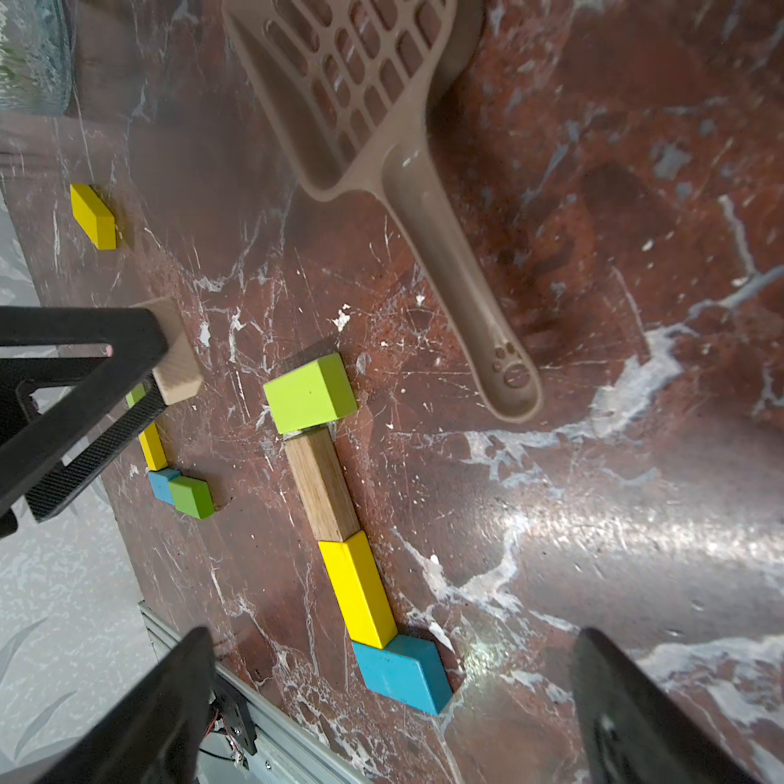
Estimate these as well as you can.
In the wrist camera image, pointing straight at the brown slotted plastic scoop requires the gripper to move up.
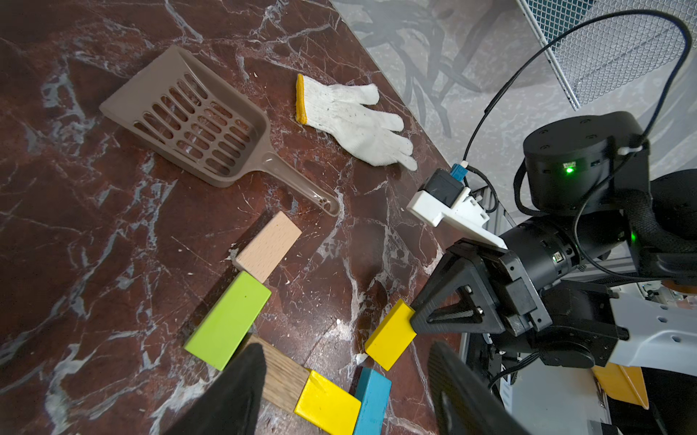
In the wrist camera image, pointing straight at the brown scoop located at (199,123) requires the gripper to move up.
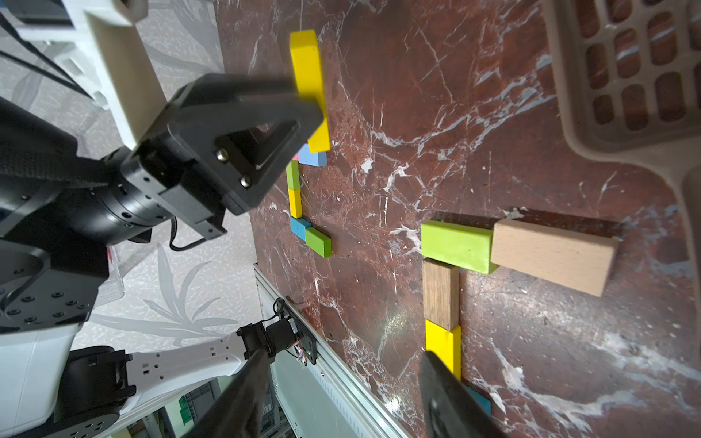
In the wrist camera image, pointing straight at the brown slotted plastic scoop requires the gripper to move up.
